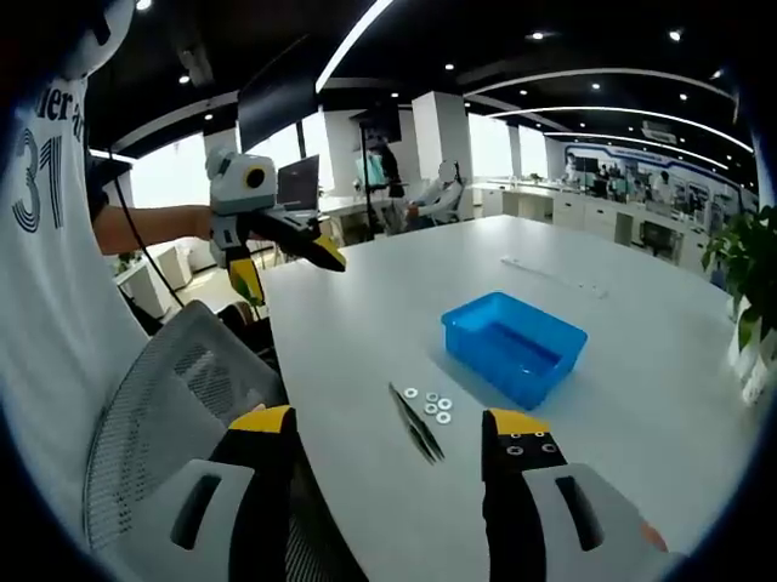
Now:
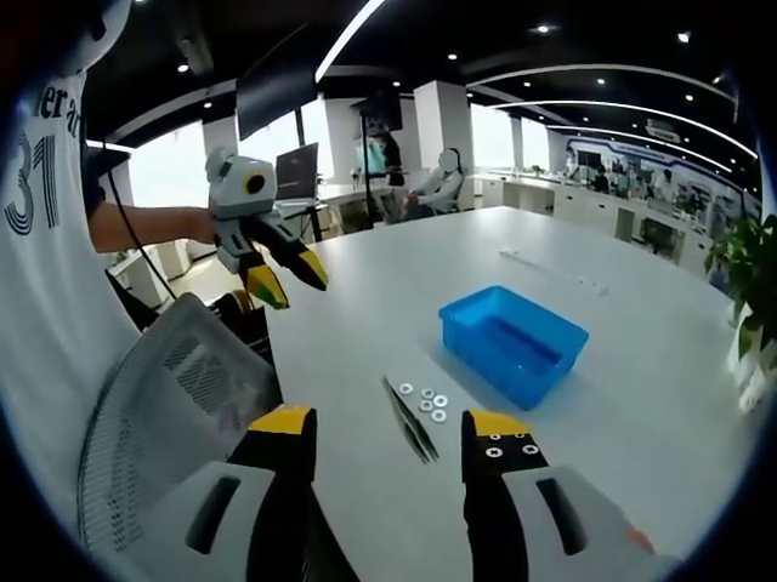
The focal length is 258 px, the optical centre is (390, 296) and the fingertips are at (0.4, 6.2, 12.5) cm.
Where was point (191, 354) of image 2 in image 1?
[199, 360]
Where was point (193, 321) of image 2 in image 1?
[201, 328]
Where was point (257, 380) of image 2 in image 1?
[264, 386]
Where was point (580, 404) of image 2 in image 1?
[583, 402]
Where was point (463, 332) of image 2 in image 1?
[465, 338]
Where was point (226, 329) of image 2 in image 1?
[234, 336]
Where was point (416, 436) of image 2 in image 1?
[422, 437]
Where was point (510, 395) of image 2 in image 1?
[514, 396]
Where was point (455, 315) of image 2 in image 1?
[458, 321]
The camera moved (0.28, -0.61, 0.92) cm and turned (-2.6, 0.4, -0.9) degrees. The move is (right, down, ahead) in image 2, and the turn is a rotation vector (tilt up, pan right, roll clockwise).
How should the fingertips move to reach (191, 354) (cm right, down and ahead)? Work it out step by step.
Match in image 1: (199, 360)
Lens distortion: too large to triangulate
Depth ≈ 20.7 cm
Right of the camera ≈ -21.1 cm
Down from the camera ≈ 6.2 cm
From the fingertips = (right, down, depth) - fingertips = (-21.1, 6.2, 20.7) - (0.4, 6.2, 12.5) = (-21.5, 0.0, 8.2) cm
Would the fingertips close on that exact spot? no
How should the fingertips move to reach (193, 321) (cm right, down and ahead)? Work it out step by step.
Match in image 1: (201, 328)
Lens distortion: too large to triangulate
Depth ≈ 22.8 cm
Right of the camera ≈ -22.3 cm
Down from the camera ≈ 2.9 cm
From the fingertips = (right, down, depth) - fingertips = (-22.3, 2.9, 22.8) - (0.4, 6.2, 12.5) = (-22.7, -3.3, 10.3) cm
Would the fingertips close on that exact spot? no
